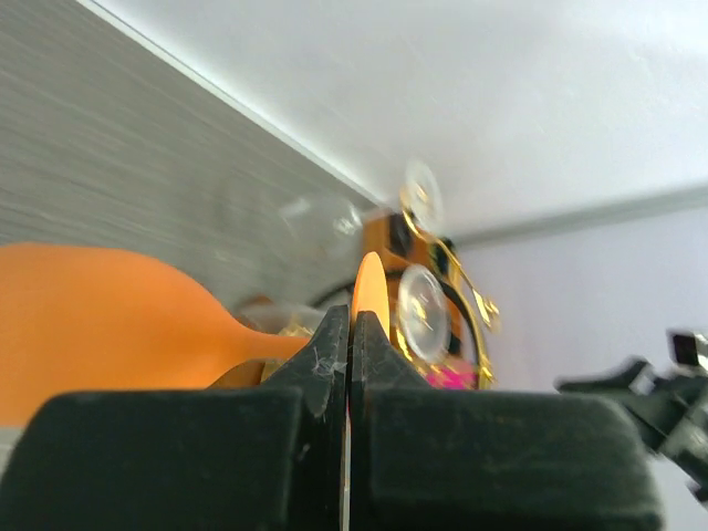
What's the depth of point (545, 224) in this frame? Roughly is fine.
98 cm

Distance from camera: which is greater, point (654, 294) or point (663, 34)?
point (654, 294)

Depth of point (628, 187) minus depth of point (551, 49)? Roughly is fine.
33 cm

Based on this photo, what's the distance between point (654, 294) and point (673, 347)? Roughly is fine.
41 cm

Say whether point (469, 464) is located less than 2 cm from the camera that shot this.
no

